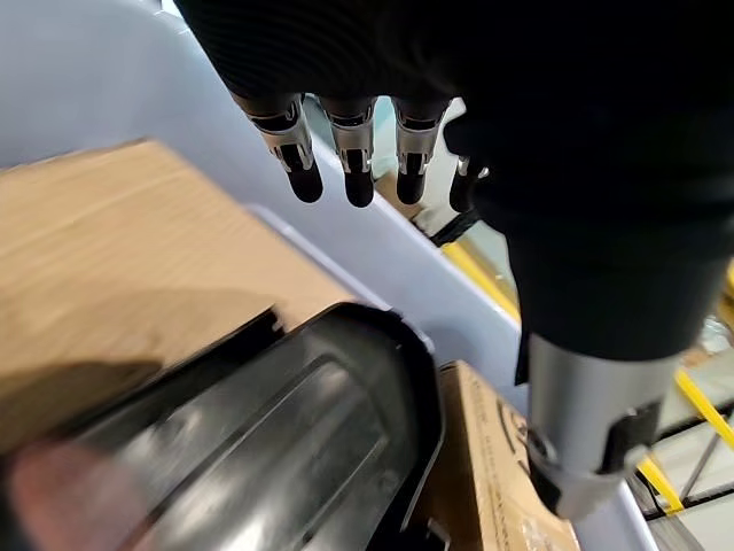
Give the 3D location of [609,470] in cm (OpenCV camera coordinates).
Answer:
(4.6, 3.4, 7.1)

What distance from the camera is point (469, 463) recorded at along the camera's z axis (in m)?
0.223

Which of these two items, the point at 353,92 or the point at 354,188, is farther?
the point at 354,188

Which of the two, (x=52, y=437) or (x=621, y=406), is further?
(x=52, y=437)

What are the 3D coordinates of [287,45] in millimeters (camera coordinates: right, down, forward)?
(-17, -47, 68)

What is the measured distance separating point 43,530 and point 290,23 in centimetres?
17.1

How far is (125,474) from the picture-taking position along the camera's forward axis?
139mm

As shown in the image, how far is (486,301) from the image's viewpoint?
1.284 ft

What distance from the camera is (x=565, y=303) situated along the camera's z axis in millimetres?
60

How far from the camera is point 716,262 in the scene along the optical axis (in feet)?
0.165

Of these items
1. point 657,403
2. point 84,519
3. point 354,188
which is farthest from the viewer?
point 354,188

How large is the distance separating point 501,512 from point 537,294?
0.672 feet

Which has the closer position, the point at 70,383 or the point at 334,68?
the point at 334,68

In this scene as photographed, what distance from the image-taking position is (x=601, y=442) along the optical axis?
0.069 m

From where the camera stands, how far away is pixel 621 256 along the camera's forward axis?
5.2 cm

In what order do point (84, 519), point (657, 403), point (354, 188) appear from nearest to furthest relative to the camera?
point (657, 403)
point (84, 519)
point (354, 188)

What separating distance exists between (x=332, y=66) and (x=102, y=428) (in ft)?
0.513

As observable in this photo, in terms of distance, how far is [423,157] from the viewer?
164mm

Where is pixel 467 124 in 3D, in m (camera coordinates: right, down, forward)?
(0.016, -0.029, 0.061)

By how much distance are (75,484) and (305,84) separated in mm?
157

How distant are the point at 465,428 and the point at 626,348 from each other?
203 millimetres

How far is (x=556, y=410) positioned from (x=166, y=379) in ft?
0.523

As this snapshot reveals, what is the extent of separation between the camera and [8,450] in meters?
0.138
